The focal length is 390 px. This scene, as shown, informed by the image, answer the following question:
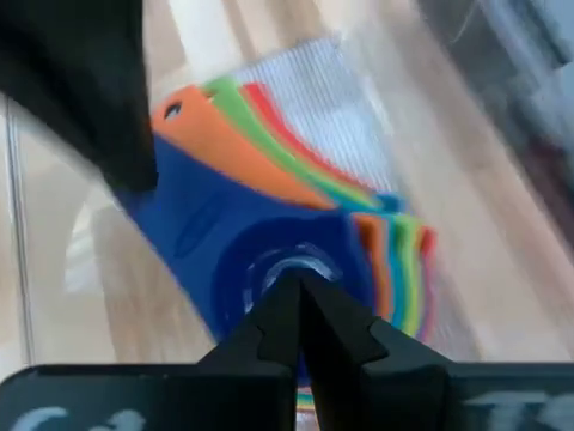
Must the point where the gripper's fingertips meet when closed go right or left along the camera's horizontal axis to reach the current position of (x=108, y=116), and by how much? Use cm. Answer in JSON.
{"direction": "left", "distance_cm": 5.2}

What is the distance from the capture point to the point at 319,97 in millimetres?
234

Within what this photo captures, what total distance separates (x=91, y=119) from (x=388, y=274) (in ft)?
0.340

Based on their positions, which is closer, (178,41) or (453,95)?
(453,95)

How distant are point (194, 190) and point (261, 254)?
1.32 inches

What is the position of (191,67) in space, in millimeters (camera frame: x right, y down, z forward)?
(-64, -99, 256)

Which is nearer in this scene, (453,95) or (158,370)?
(158,370)

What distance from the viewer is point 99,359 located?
0.209m

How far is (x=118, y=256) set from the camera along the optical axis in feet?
0.737

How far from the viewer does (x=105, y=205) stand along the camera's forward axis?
236 mm

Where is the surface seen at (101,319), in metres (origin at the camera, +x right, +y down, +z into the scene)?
(-0.107, 0.060, 0.215)

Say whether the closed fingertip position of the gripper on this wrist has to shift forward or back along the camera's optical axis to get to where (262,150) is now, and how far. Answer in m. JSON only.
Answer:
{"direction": "forward", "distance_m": 0.034}

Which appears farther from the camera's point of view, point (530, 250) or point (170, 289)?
point (170, 289)

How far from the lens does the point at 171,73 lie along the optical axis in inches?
10.10

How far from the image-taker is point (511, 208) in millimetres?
200

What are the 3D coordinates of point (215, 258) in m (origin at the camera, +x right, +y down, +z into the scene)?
(-0.025, 0.015, 0.133)

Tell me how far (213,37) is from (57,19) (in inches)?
7.66

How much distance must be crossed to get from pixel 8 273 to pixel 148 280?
0.099 meters

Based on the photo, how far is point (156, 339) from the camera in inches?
8.16

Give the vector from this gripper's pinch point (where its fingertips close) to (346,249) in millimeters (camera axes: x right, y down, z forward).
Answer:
(17, -9, 20)

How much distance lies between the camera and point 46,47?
86 mm

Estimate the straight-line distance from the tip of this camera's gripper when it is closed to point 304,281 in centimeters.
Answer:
1.6

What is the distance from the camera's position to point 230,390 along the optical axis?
1.37 inches

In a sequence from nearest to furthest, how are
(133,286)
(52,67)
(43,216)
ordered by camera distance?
(52,67), (133,286), (43,216)

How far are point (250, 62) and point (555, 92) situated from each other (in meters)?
0.171

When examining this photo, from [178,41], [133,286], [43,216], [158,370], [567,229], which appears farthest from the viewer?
[178,41]

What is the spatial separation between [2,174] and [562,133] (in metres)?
0.341
